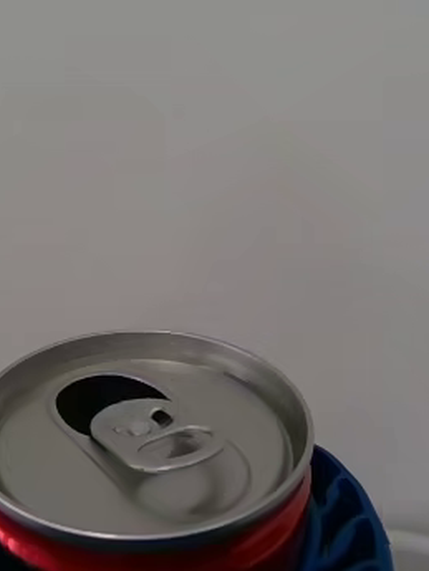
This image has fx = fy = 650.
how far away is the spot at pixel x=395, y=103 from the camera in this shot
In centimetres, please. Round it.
16 cm.

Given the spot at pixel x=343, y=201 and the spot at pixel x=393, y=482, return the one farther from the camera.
The spot at pixel x=393, y=482.

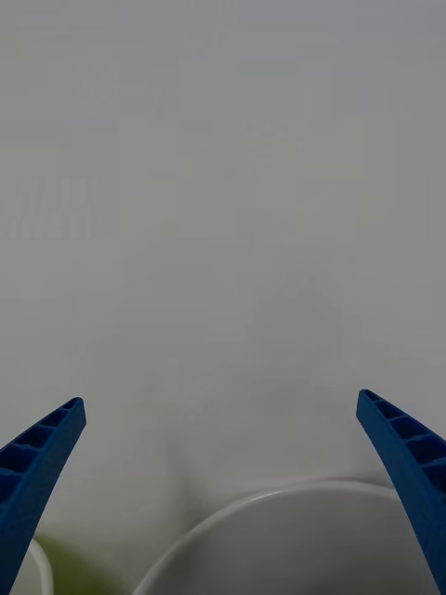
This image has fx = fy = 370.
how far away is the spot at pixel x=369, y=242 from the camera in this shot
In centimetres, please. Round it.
17 cm.

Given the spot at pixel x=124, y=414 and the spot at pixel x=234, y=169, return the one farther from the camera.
The spot at pixel x=124, y=414.

